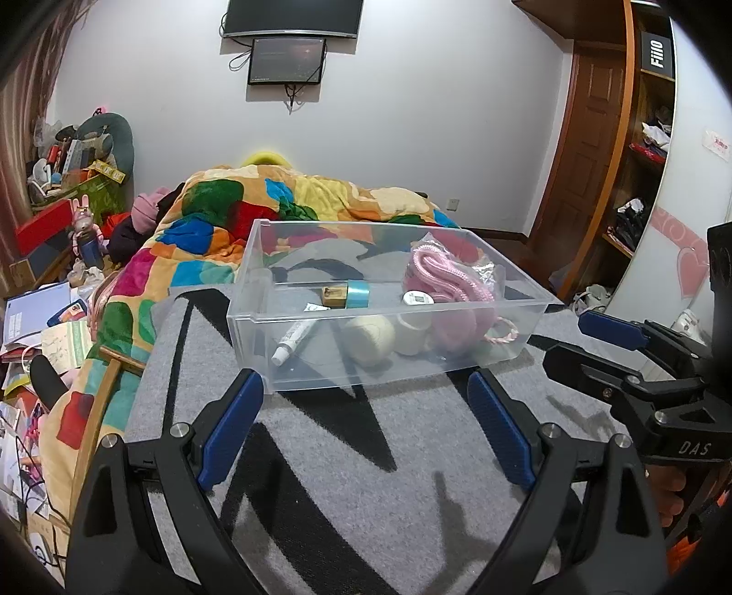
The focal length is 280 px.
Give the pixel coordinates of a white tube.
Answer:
(293, 341)

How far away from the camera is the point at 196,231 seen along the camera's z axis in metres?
0.543

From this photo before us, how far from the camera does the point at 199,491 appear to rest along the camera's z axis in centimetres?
4.5

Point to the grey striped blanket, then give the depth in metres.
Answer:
[343,458], 0.154 metres

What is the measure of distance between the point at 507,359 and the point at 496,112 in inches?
79.79

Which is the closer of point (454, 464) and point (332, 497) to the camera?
point (332, 497)

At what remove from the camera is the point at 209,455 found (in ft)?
0.194

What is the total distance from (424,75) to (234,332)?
1.839 meters

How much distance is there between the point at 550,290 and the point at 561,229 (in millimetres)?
593

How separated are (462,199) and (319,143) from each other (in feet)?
3.709

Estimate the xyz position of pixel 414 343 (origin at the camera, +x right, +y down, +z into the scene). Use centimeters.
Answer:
(3.3, 3.2, 19.0)

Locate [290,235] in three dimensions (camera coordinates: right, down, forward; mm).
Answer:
(-77, -63, 277)

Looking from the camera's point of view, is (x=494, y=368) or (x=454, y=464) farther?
(x=494, y=368)

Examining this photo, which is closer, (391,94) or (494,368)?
(494,368)

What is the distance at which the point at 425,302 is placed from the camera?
0.720 ft

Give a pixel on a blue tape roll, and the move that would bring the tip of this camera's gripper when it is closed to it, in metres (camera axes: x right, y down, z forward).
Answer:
(358, 293), offset (-0.006, -0.037, 0.113)

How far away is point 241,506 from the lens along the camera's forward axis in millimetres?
114

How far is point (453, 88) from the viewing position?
1378 millimetres

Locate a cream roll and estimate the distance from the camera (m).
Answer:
[371,339], 0.176 m

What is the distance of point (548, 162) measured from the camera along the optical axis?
71.21 inches

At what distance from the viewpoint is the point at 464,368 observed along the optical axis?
0.231m

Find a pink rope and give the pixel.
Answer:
(442,279)
